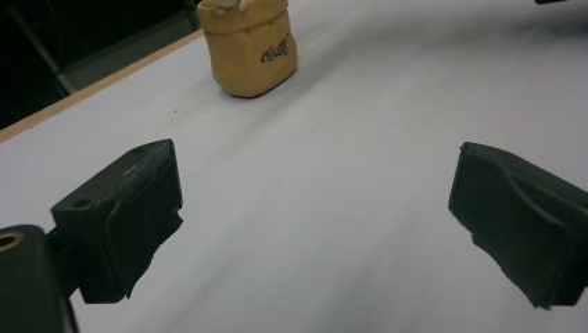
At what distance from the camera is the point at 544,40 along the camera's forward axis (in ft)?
0.859

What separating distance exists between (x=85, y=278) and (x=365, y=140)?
17.8 centimetres

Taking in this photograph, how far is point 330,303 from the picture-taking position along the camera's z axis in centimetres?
13.5

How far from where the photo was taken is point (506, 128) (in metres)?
0.193

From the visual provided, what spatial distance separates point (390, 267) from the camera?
14.2 centimetres

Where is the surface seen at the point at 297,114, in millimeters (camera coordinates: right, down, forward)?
(3, -43, 248)

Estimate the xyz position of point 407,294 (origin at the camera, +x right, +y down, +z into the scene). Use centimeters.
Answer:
(4.9, 5.6, 13.1)

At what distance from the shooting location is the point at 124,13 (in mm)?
1518

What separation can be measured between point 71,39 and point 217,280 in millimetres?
1718

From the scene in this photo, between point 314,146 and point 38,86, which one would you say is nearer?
point 314,146

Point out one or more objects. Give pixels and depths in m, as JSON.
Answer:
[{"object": "cup", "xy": [247, 52], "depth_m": 0.250}]

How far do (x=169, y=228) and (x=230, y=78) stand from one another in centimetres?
20.5

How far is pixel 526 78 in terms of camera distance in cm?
22.8

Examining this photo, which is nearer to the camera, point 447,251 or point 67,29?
point 447,251

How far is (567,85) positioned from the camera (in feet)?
0.699

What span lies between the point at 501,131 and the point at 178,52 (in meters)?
0.394

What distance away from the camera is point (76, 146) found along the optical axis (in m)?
0.278

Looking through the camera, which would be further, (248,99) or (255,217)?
(248,99)
